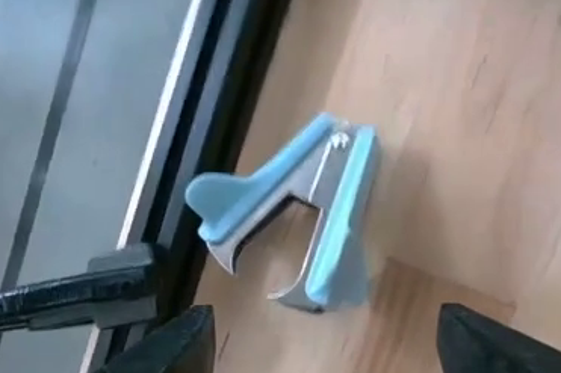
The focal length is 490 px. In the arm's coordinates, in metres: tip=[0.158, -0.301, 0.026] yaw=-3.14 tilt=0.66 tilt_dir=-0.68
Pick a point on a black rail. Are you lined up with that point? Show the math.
Black rail: pixel (197, 133)
Spot straight below the gripper: (394, 307)
Offset right in the picture ≈ -0.057 m
Offset up in the picture ≈ 0.053 m
Picture right, in the arm's axes = (cos(yaw), sin(yaw)) = (cos(-3.14), sin(-3.14)) = (-1.000, -0.002)
Picture up, in the arm's axes = (-sin(yaw), cos(yaw)) = (0.002, -1.000)
Move = offset right × picture right + offset up × picture up = -0.057 × (-1.000, -0.002) + 0.053 × (0.002, -1.000) = (0.057, -0.053) m
Goal = tip + move = (0.158, -0.301) + (0.057, -0.053) = (0.215, -0.354) m
Length of the move = √(0.057² + (-0.053)²) = 0.078 m
Lined up (within 0.02 m)? 0.078 ≥ 0.02, so no
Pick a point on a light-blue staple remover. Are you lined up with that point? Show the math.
Light-blue staple remover: pixel (345, 209)
Spot straight below the gripper: (394, 307)
Offset right in the picture ≈ -0.006 m
Offset up in the picture ≈ 0.027 m
Picture right, in the arm's axes = (cos(yaw), sin(yaw)) = (cos(-3.14), sin(-3.14)) = (-1.000, -0.002)
Picture up, in the arm's axes = (-sin(yaw), cos(yaw)) = (0.002, -1.000)
Move = offset right × picture right + offset up × picture up = -0.006 × (-1.000, -0.002) + 0.027 × (0.002, -1.000) = (0.006, -0.027) m
Goal = tip + move = (0.158, -0.301) + (0.006, -0.027) = (0.164, -0.328) m
Length of the move = √(0.006² + (-0.027)²) = 0.028 m
Lined up (within 0.02 m)? 0.028 ≥ 0.02, so no
